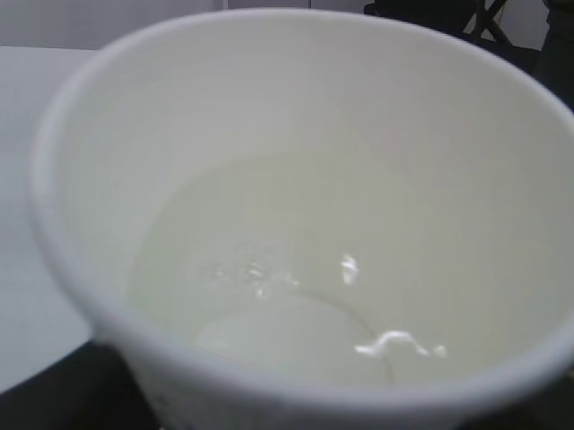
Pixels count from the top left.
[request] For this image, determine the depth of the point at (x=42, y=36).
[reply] 68.4 centimeters
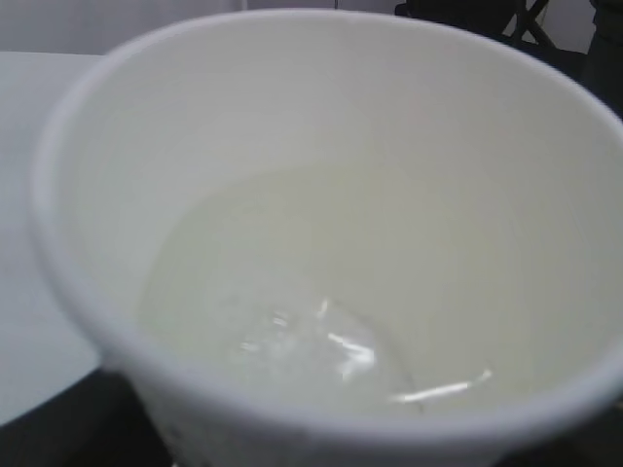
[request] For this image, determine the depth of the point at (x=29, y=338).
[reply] 24.3 centimeters
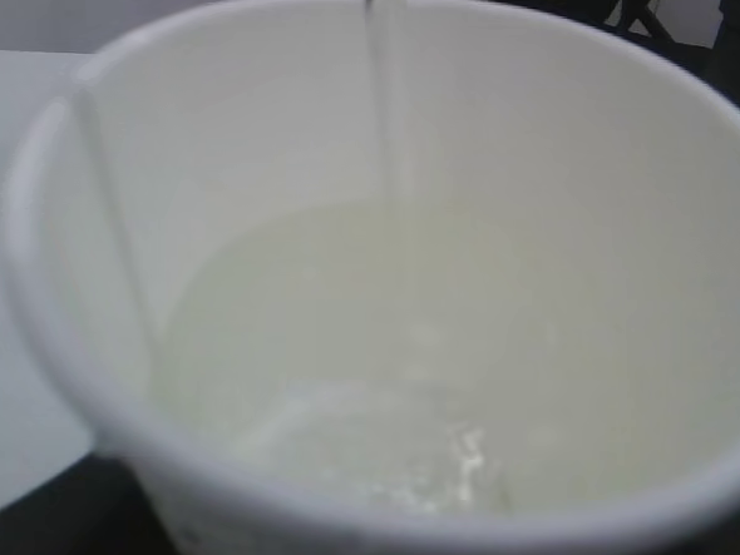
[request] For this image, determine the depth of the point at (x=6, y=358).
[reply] 26.8 centimeters
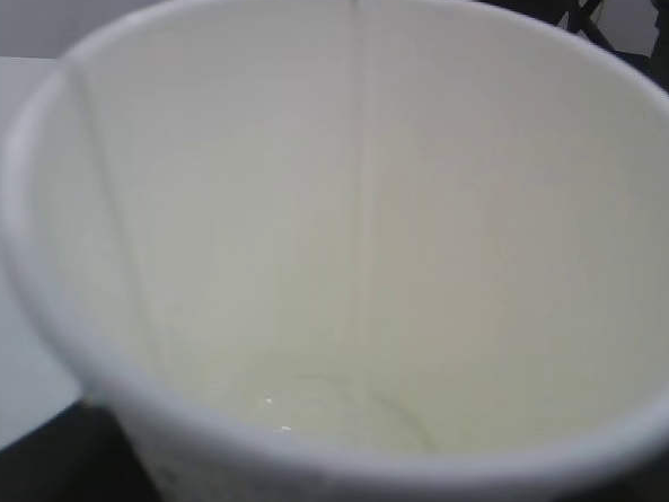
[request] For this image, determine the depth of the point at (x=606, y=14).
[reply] 215.3 centimeters
